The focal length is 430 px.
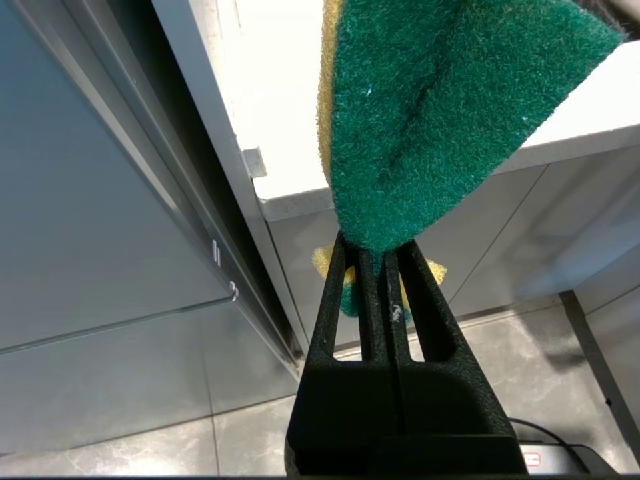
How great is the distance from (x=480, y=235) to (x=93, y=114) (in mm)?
550

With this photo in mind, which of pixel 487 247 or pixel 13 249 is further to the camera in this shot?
pixel 487 247

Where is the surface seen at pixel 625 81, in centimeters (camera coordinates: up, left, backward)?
(15.6, -30.0, -41.3)

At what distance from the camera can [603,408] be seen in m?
1.02

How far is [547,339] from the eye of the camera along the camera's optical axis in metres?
1.09

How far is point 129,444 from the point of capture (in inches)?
41.09

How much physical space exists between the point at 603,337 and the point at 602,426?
21.3 centimetres

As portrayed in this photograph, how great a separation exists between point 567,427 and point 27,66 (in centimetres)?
120.4

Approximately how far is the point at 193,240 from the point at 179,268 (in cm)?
3.7

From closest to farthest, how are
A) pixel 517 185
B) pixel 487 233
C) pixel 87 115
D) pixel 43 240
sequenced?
1. pixel 87 115
2. pixel 43 240
3. pixel 517 185
4. pixel 487 233

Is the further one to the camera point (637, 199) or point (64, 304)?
point (637, 199)

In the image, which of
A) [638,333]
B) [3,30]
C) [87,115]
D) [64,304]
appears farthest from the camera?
[638,333]

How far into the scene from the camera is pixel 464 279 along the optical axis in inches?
31.94

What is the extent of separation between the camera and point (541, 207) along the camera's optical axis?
0.58 meters

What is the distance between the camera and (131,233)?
283 mm

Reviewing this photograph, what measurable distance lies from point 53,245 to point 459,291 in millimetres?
763

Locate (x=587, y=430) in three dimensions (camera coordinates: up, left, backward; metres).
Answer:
(-0.454, -0.637, -0.995)

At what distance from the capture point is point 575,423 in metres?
1.00

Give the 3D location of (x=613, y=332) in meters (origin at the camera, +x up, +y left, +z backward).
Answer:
(-0.213, -0.676, -0.963)

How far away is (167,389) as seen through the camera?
0.71m

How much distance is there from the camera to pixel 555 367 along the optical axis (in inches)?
41.94

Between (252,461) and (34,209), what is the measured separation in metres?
0.95
